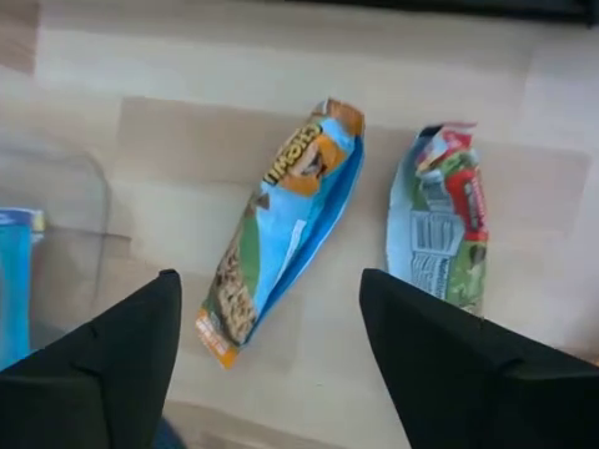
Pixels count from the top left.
Measured left/right from the fingertips, the orange-and-blue granola bar sits 0.8 centimeters to the right.
The distance between the lens and the orange-and-blue granola bar is 18.4 centimeters.
